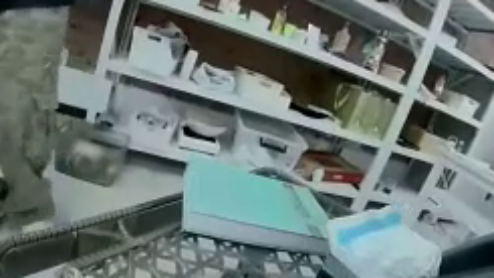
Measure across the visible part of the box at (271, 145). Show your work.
Actual size ≈ 41.3 cm
Edge pixels: (235, 137), (302, 152)
Size in the image = sqrt((302 - 235)^2 + (152 - 137)^2) = 69 px
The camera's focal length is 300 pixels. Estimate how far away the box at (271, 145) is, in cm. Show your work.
Distance = focal length * actual size / size in the image = 300 * 41.3 / 69 = 179.6 cm
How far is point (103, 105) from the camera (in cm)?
218.4
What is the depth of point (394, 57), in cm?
256.0
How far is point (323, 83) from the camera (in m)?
2.41
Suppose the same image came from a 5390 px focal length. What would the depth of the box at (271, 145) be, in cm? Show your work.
Distance = focal length * actual size / size in the image = 5390 * 41.3 / 69 = 3226.2 cm
